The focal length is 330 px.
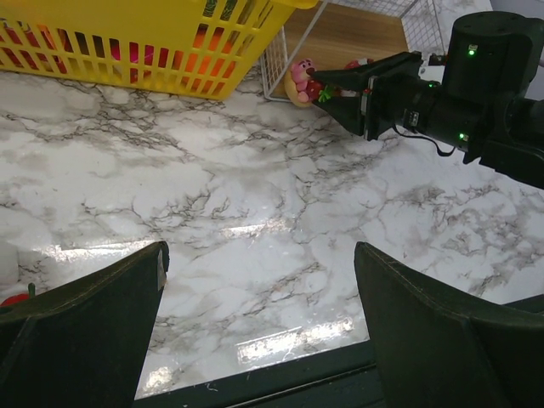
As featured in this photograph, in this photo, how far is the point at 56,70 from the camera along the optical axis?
37.7 centimetres

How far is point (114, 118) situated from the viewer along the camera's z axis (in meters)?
0.41

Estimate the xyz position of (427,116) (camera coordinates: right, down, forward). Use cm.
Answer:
(16.6, -9.9, 36.0)

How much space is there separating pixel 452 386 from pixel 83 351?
0.289ft

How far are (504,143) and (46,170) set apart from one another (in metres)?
0.48

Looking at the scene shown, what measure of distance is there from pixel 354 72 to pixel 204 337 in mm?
358

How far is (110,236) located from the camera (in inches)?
15.07

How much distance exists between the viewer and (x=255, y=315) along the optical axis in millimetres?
421

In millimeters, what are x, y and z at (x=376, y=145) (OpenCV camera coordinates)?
(169, -104, 552)

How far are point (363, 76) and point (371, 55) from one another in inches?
9.56

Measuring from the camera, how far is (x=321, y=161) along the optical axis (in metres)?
0.51

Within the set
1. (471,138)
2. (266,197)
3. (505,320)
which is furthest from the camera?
(266,197)

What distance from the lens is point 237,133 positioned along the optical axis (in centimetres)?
46.8

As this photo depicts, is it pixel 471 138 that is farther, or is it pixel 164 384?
pixel 164 384

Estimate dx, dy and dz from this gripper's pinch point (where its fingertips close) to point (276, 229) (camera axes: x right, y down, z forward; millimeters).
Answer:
(10, 11, 308)

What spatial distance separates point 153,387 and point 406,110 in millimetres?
419

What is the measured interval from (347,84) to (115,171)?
0.973 feet

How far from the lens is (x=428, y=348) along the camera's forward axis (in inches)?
3.10

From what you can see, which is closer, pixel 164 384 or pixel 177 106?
pixel 164 384

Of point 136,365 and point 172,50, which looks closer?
point 136,365

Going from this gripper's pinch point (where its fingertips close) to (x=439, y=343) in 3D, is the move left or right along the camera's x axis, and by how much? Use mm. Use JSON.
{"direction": "right", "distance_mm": 43}

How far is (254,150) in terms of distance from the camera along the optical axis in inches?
18.57

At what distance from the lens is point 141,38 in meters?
0.32

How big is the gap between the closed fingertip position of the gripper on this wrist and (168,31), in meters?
0.26

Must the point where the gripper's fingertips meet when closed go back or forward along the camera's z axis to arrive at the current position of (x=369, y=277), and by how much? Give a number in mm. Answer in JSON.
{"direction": "back", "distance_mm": 22}

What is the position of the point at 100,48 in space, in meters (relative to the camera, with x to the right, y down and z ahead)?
(-0.181, -0.166, 0.344)

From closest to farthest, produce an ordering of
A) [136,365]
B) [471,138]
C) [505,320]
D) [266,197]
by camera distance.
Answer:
[505,320], [136,365], [471,138], [266,197]
